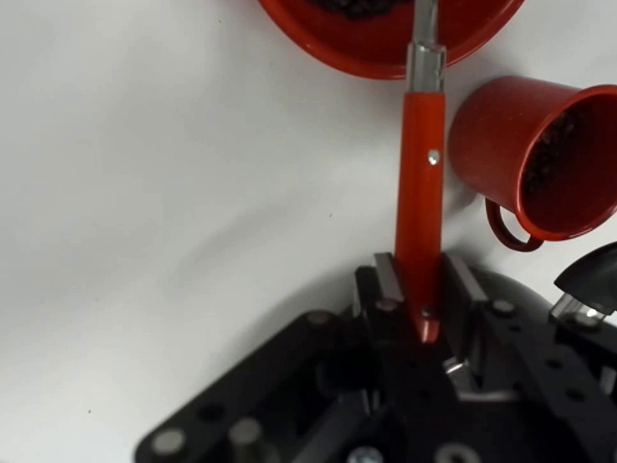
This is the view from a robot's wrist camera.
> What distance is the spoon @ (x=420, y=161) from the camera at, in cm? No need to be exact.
Around 15 cm.
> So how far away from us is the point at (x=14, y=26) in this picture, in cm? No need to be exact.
Around 23 cm.
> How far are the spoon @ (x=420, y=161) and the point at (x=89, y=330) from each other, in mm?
Around 248 mm.
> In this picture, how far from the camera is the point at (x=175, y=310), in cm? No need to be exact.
Around 32 cm.
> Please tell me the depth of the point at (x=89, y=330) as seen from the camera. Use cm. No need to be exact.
Around 31 cm.
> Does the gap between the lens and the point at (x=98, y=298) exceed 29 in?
No.
